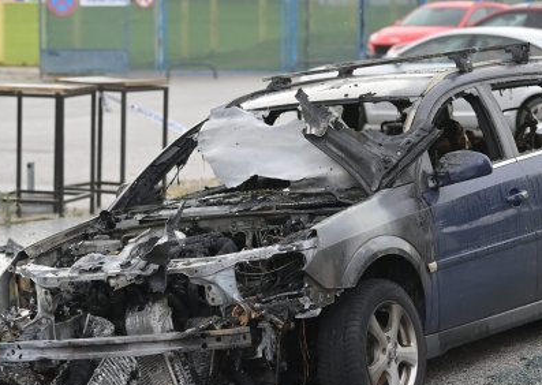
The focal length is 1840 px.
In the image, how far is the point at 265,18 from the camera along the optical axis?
140 feet

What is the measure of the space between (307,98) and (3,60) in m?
38.5

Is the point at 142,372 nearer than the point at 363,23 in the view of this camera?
Yes

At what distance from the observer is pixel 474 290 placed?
865 centimetres

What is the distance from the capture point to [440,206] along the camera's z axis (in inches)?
333

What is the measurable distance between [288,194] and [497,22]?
19.2 metres

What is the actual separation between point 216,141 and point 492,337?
1.98 m

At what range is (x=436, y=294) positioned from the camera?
27.4ft

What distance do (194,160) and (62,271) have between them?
12.4 m

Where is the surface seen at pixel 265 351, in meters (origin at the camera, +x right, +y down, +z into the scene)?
(-0.02, 0.65, 7.50)

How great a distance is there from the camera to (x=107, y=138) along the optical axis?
876 inches

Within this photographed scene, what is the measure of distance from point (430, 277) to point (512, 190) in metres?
0.89

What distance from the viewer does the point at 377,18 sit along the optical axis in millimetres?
43671

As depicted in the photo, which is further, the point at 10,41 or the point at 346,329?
the point at 10,41

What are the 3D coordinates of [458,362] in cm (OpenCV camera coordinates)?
(93, 85, 912)

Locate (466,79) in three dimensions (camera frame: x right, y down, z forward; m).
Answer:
(0.97, -0.56, 9.14)

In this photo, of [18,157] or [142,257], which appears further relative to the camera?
[18,157]

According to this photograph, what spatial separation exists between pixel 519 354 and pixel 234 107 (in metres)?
1.90

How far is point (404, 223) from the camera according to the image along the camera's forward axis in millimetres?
8195

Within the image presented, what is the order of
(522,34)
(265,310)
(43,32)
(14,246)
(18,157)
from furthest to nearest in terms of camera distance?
(43,32) > (522,34) > (18,157) > (14,246) > (265,310)

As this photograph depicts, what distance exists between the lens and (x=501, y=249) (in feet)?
29.0

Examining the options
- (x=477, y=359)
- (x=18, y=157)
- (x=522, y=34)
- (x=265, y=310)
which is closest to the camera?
(x=265, y=310)

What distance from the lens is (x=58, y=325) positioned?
25.4 feet
